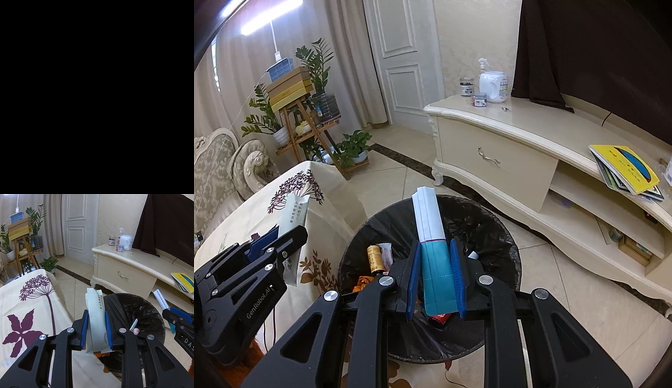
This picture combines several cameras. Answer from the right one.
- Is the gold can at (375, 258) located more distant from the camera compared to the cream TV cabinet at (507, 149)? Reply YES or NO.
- NO.
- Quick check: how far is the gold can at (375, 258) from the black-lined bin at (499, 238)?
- Around 8.0 in.
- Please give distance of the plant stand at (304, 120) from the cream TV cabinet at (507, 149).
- Around 52.1 in.
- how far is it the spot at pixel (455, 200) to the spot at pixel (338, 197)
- Around 13.4 in.
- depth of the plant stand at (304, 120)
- Around 38.7 in.
